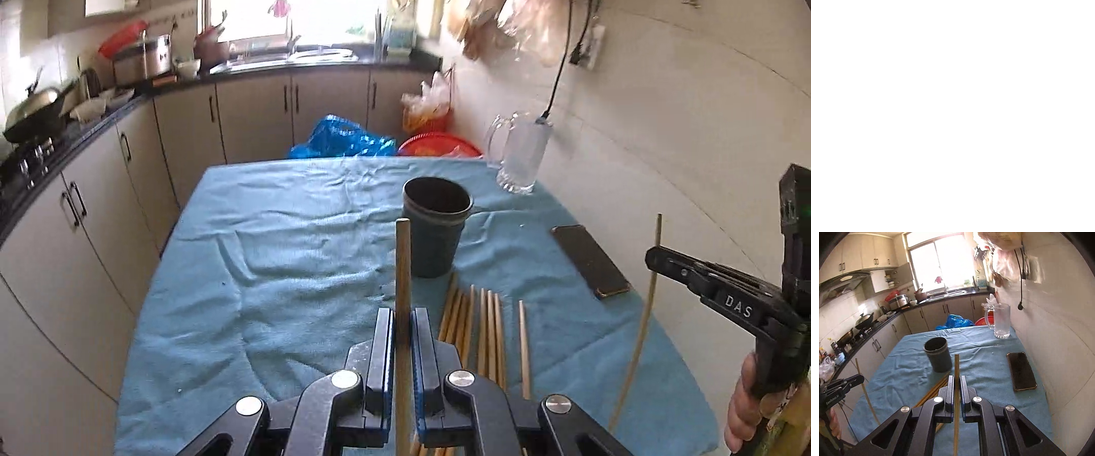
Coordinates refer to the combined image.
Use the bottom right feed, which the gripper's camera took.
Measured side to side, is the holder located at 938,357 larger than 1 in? Yes.
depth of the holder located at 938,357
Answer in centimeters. Depth: 32.4 cm.
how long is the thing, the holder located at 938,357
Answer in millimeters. I'd put the holder located at 938,357 at 125 mm.
